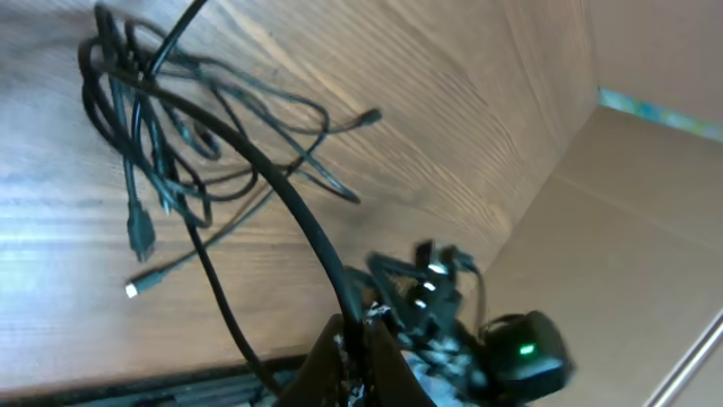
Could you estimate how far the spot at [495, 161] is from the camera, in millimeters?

About 694 mm.

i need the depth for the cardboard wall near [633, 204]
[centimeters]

About 86.1 cm.

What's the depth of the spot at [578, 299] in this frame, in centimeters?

About 88.0 cm.

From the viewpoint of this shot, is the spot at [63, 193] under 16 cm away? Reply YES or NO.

NO.

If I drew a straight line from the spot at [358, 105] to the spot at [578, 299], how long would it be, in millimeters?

About 788 mm.

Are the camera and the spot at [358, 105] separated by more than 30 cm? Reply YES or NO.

YES.

